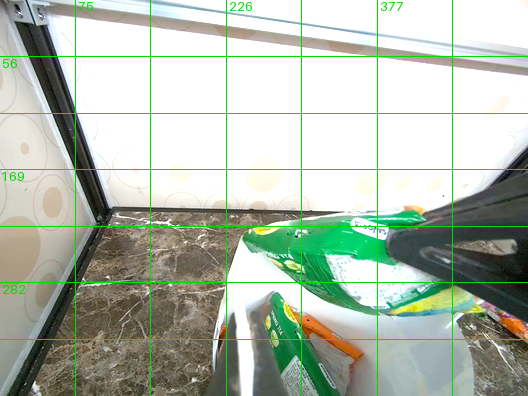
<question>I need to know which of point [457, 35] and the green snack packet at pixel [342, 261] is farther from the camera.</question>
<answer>point [457, 35]</answer>
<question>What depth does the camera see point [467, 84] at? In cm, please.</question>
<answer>56.2</answer>
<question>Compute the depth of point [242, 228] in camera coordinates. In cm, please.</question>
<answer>58.5</answer>
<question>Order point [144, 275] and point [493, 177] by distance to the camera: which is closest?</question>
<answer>point [144, 275]</answer>
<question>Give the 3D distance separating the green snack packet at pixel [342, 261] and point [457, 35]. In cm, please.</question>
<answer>60.4</answer>
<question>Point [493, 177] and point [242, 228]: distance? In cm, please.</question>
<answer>83.0</answer>
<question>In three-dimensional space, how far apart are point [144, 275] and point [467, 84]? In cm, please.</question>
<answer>83.7</answer>
